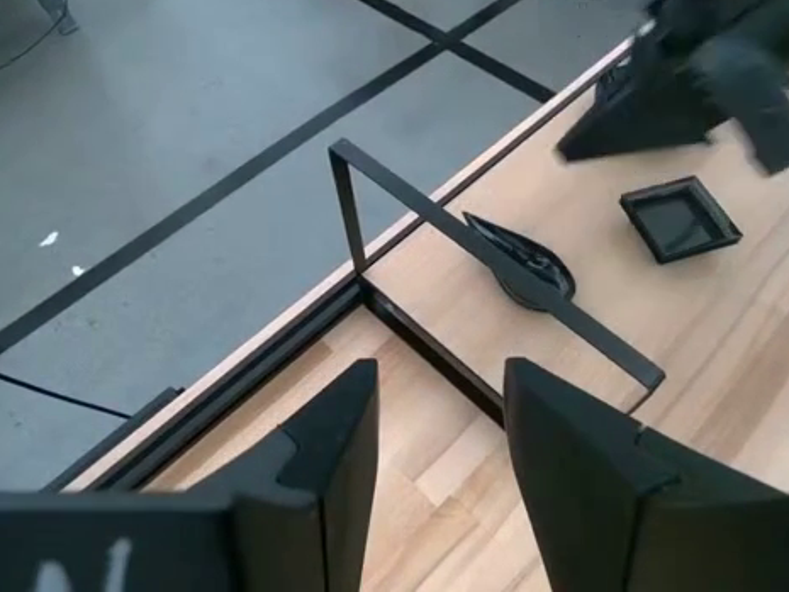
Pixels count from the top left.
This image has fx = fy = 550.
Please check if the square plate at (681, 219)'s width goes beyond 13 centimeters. nope
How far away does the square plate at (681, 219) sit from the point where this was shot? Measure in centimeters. 40.4 centimeters
